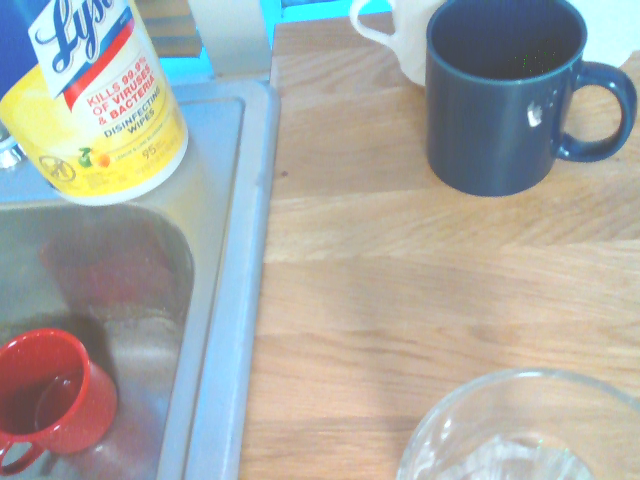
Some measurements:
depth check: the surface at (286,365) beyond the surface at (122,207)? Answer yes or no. No
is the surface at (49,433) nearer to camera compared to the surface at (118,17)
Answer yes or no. No
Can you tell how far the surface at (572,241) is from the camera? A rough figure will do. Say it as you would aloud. Thirty-six centimetres
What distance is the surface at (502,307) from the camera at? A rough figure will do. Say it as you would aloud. Thirty-four centimetres
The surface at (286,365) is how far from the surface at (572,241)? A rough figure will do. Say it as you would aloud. Eighteen centimetres
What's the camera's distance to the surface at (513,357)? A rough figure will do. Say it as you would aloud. Thirty-three centimetres
